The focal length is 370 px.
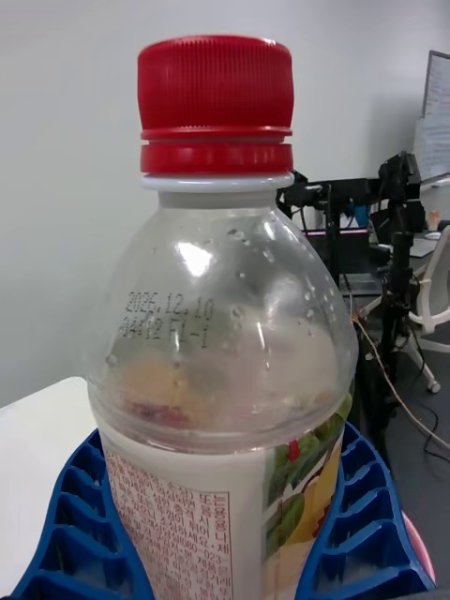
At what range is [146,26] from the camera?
1.389m

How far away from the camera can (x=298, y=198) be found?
0.791m

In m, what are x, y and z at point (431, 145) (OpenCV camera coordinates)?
(1.668, -1.247, 2.881)

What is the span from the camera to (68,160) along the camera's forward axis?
1.315m

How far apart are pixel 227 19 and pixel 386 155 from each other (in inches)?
72.45

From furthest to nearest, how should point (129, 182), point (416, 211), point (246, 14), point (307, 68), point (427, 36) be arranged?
1. point (427, 36)
2. point (307, 68)
3. point (246, 14)
4. point (129, 182)
5. point (416, 211)

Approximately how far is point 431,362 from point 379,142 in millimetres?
1687

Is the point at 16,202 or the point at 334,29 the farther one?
the point at 334,29

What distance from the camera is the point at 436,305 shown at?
203.3 centimetres

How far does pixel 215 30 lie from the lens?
1.597m

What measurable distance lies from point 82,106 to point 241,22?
3.018ft

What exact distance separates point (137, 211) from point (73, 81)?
508 mm

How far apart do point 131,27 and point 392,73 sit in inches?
86.68

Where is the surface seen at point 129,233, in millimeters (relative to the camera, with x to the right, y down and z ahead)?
(-385, -292, 1554)

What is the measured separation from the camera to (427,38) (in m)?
2.937

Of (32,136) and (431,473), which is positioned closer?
(32,136)

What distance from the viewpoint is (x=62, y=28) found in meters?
1.197

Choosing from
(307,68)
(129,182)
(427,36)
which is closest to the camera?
(129,182)

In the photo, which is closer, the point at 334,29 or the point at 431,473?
the point at 431,473

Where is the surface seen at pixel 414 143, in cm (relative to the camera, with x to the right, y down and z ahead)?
(142.8, -117.5, 268.4)

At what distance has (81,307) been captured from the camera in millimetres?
1484

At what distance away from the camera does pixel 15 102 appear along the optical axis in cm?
115.9

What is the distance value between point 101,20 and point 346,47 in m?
1.663
